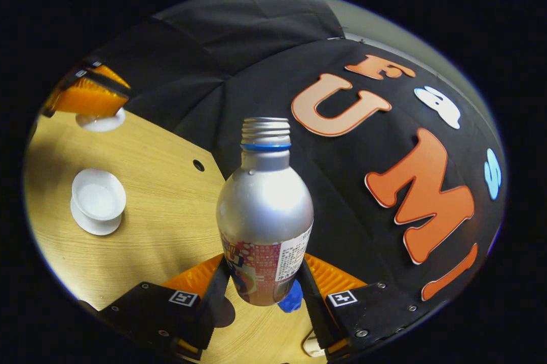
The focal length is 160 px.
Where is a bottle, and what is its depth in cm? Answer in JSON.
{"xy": [265, 207], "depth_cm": 7.5}
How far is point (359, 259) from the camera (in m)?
0.341
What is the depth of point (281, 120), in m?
0.074
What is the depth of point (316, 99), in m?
0.449
